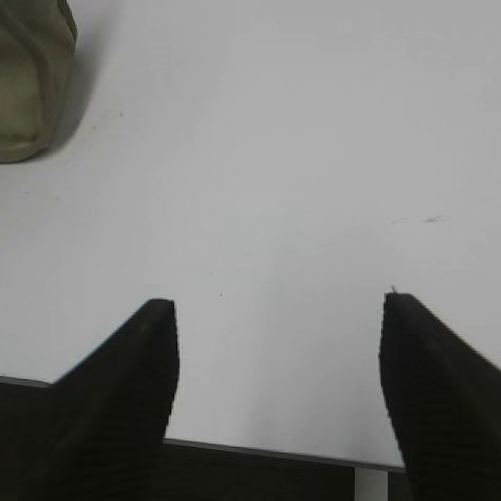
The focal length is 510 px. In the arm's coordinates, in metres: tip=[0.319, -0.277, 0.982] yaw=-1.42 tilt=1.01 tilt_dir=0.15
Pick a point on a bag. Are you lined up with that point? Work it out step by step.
Bag: at (8, 73)
Spot straight below the gripper: (274, 472)
Error right in the picture ~ -0.191 m
Error up in the picture ~ 0.259 m
Picture right, in the arm's axes = (cos(yaw), sin(yaw)) = (cos(-1.42), sin(-1.42)) = (0.150, -0.989)
Picture up, in the arm's axes = (-sin(yaw), cos(yaw)) = (0.989, 0.150)
Move = error right * picture right + error up * picture up = -0.191 * (0.150, -0.989) + 0.259 * (0.989, 0.150) = (0.228, 0.228) m
New position = tip + move = (0.319, -0.277) + (0.228, 0.228) = (0.547, -0.049) m
Distance to move = sqrt(0.228**2 + 0.228**2) = 0.322 m
Lined up (within 0.02 m)? 0.322 >= 0.02, so no
